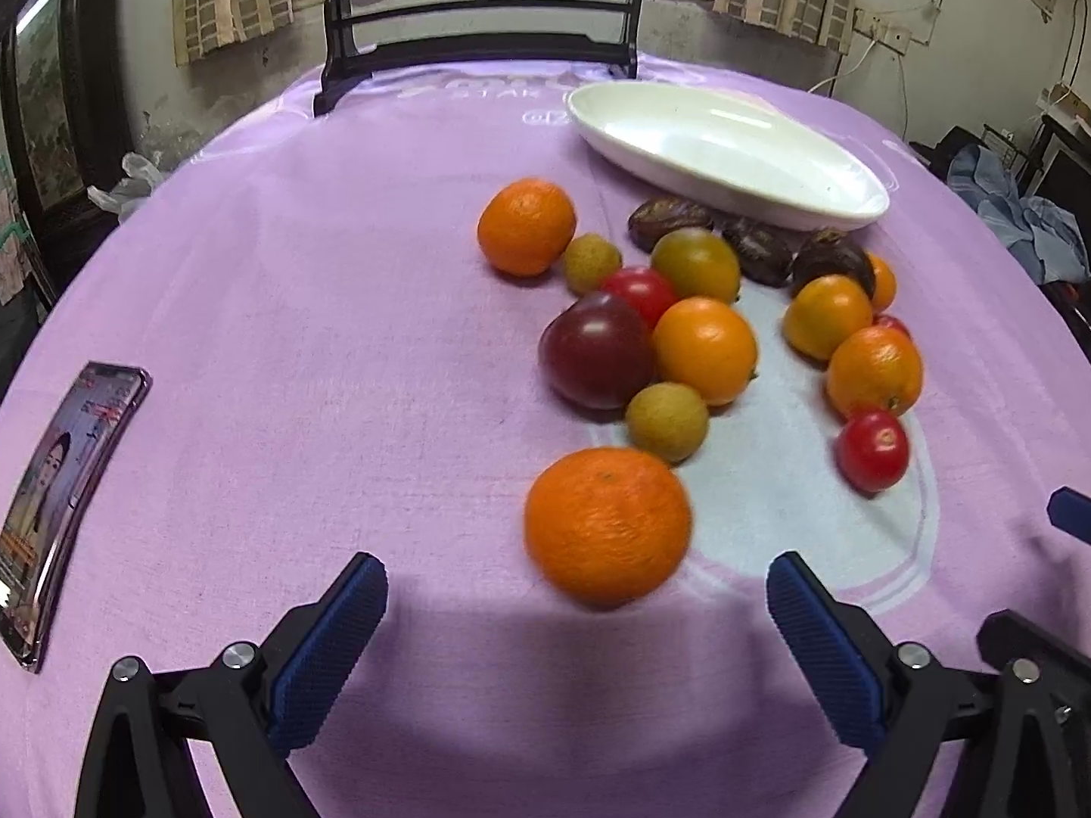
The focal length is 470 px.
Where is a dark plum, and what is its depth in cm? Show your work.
Location: (596, 349)
Endpoints: (555, 394), (641, 315)
Apparent size = sqrt((641 - 555)^2 + (394 - 315)^2) = 117 px
Real size: about 3.8 cm
Depth = focal length * real size / apparent size = 470 * 3.8 / 117 = 15.3 cm
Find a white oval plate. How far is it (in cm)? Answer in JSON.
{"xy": [727, 150], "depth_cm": 32.1}
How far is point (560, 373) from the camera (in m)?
0.147
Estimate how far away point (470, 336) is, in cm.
18.0
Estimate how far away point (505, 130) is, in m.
0.308
